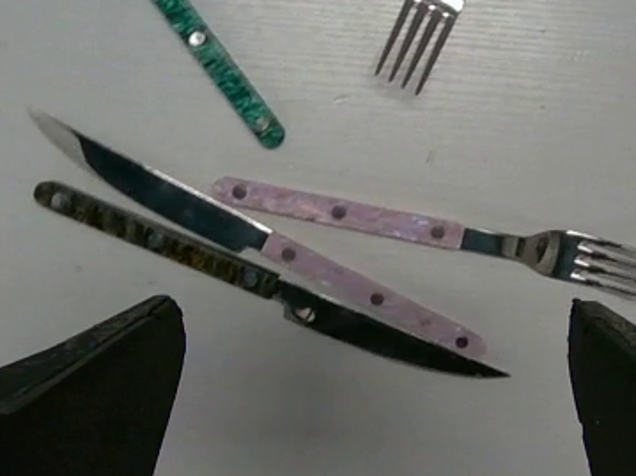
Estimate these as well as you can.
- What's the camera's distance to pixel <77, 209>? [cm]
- around 32.8 centimetres
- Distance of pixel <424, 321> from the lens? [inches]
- around 12.9 inches
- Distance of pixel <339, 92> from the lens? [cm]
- around 31.9 centimetres
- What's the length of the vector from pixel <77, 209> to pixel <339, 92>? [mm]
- around 130 millimetres
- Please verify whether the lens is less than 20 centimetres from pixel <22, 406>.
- yep
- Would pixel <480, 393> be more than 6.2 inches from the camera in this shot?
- yep
